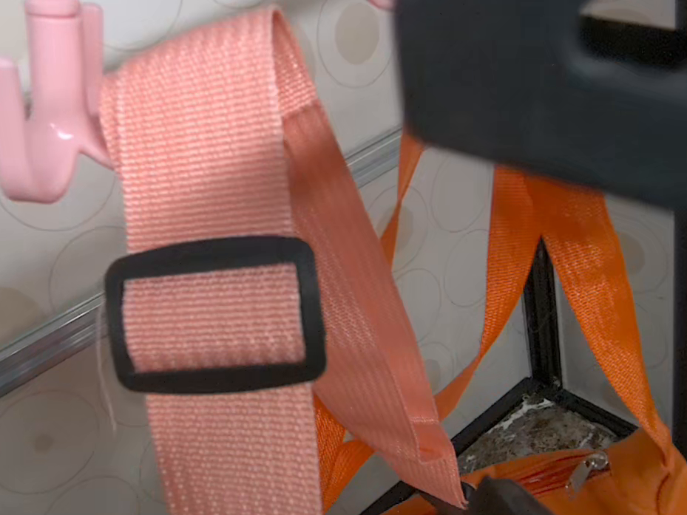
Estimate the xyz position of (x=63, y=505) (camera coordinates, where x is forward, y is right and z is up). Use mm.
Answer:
(465, -281, -235)

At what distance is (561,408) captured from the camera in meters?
0.805

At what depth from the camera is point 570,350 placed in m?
0.848

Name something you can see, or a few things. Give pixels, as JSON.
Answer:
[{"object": "pink hook", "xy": [50, 88]}, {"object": "black buckle", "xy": [215, 313]}]

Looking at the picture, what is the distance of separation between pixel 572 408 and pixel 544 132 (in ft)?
2.746

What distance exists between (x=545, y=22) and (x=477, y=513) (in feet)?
0.279

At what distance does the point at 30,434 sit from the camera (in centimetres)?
42.4

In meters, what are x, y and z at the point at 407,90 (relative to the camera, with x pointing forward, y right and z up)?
(0.058, 0.007, 0.018)

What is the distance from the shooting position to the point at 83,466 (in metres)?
0.467

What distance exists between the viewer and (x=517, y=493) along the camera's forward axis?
0.097 m

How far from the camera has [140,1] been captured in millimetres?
381

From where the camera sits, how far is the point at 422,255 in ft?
2.226

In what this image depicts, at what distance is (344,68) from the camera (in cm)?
52.8
